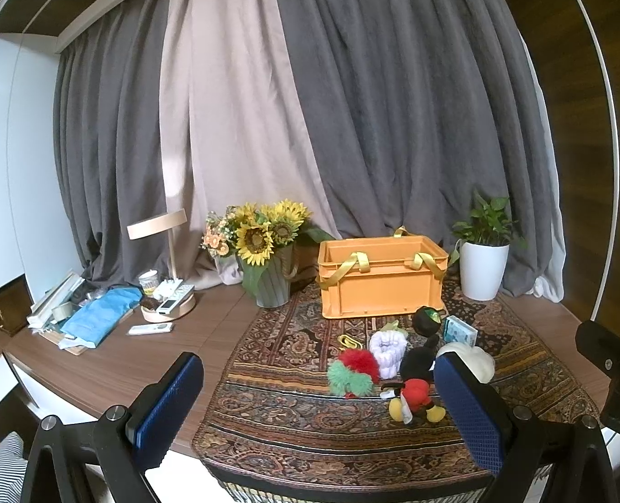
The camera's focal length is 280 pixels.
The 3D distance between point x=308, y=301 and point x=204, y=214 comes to 0.428 m.
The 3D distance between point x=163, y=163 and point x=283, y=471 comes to 0.891 m.
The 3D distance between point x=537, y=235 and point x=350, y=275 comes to 0.524 m.
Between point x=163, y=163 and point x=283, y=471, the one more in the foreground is point x=283, y=471.
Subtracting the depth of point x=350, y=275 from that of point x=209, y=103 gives 0.122 m.
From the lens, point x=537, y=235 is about 0.558 m away.
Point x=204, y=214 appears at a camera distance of 0.840 m.
